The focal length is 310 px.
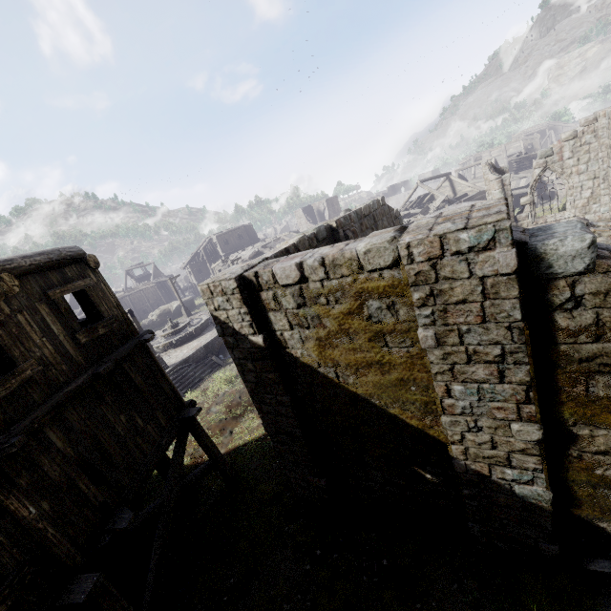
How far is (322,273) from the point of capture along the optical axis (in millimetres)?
5395

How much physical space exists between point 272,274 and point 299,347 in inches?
67.1

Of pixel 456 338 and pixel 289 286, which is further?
pixel 289 286

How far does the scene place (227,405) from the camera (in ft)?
56.6

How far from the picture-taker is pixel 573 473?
15.6 ft

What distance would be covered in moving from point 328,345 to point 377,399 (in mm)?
1444

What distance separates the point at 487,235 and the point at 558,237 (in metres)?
0.86

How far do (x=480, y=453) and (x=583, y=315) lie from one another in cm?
272

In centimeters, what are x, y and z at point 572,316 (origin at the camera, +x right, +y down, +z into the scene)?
(339, 14, 388)

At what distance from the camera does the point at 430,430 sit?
5738 millimetres

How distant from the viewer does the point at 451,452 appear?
538 cm

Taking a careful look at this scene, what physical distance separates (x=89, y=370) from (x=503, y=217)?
8.78m

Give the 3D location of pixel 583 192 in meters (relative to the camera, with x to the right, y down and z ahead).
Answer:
(15.94, -6.48, 17.50)

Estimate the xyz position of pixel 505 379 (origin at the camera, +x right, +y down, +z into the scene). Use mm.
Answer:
(2823, 1044, 4312)

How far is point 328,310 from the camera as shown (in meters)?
5.69

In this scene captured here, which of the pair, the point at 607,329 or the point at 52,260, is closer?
the point at 607,329

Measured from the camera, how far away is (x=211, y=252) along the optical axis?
52406 millimetres

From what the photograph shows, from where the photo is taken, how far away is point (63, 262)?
7566mm

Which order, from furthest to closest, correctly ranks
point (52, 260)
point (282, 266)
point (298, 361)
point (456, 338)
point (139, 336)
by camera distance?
1. point (139, 336)
2. point (52, 260)
3. point (298, 361)
4. point (282, 266)
5. point (456, 338)

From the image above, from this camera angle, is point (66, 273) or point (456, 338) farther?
point (66, 273)

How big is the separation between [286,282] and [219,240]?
43.3 meters

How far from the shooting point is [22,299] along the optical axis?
6469 mm

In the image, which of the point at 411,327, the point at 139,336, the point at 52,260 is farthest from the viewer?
the point at 139,336
